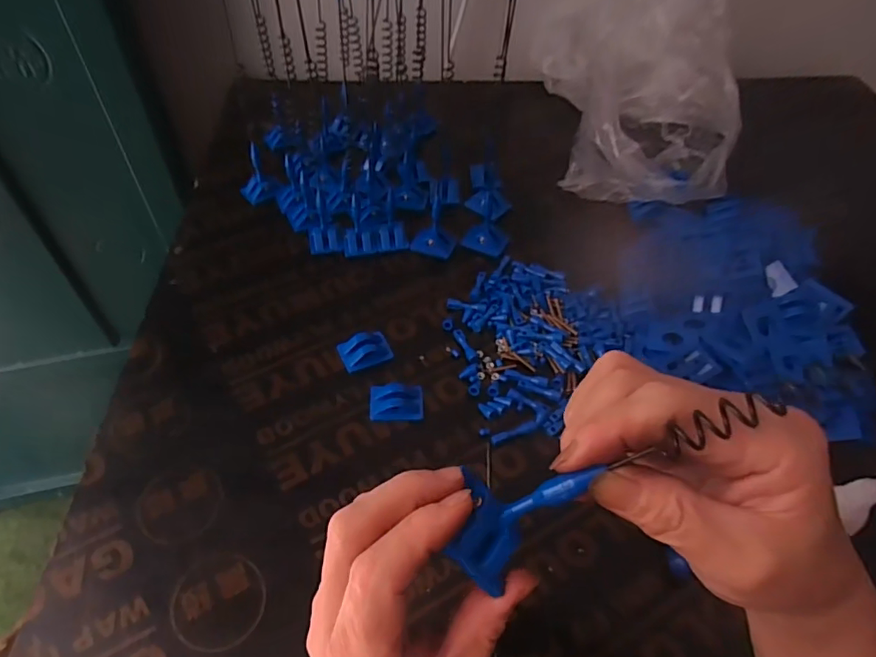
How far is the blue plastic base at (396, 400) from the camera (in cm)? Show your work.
Opposite edges: (369, 403), (423, 403)
Real span ≈ 4.5 cm
Span in pixels = 423 - 369 = 54 px
Focal length ≈ 530 px
Distance from the camera = focal length × real span / span in pixels = 530 × 4.5 / 54 = 44.2 cm
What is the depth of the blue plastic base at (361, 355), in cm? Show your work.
Opposite edges: (340, 359), (387, 341)
Real span ≈ 4.5 cm
Span in pixels = √((387 - 340)² + (359 - 341)²) = 50 px
Distance from the camera = focal length × real span / span in pixels = 530 × 4.5 / 50 = 47.7 cm
